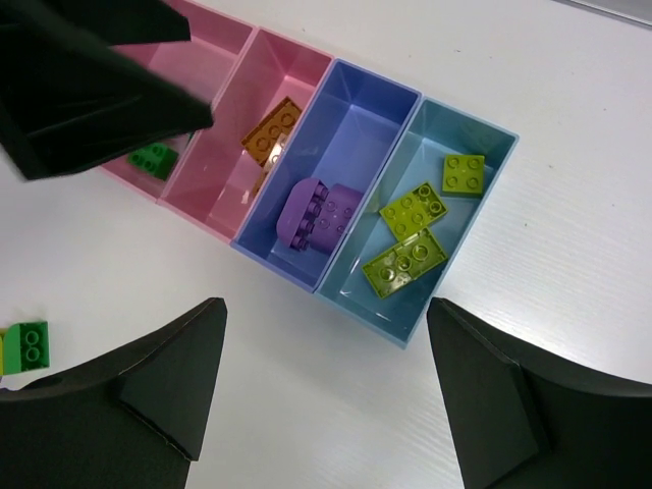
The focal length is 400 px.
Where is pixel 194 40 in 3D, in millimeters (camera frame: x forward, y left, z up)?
(415, 146, 219)

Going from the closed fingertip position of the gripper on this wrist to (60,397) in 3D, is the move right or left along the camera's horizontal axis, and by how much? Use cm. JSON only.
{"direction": "left", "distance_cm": 3.9}

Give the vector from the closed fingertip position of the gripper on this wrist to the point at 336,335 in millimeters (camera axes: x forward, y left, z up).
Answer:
(202, -6, -54)

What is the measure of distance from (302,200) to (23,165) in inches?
7.87

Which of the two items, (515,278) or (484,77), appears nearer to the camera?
(515,278)

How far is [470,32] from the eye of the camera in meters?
0.364

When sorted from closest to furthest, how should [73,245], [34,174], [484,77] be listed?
[34,174] → [484,77] → [73,245]

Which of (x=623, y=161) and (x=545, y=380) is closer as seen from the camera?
(x=545, y=380)

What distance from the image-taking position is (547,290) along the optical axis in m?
0.323

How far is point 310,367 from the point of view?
0.351 m

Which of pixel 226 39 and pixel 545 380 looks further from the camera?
pixel 226 39

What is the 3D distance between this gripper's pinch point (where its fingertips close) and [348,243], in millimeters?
151

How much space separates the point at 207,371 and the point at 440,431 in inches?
10.26

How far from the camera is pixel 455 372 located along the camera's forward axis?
0.388 ft

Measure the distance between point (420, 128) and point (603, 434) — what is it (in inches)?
11.74

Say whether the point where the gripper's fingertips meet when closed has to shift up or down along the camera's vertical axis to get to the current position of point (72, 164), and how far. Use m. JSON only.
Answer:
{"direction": "up", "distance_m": 0.059}

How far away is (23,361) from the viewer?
38.4cm

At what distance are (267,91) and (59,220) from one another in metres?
0.263

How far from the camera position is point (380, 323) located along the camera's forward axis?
0.990 ft

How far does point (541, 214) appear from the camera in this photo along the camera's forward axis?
33.1 centimetres

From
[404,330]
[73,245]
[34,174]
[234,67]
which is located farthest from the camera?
[73,245]

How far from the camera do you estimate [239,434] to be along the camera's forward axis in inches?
14.00

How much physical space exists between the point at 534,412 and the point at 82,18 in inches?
11.00

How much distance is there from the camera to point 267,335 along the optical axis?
1.188ft

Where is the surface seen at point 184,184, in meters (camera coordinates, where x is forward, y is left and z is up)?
(0.336, 0.125, 0.054)

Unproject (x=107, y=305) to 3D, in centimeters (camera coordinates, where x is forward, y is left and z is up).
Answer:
(39.8, 22.6, -5.6)

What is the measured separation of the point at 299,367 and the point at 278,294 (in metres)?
0.067
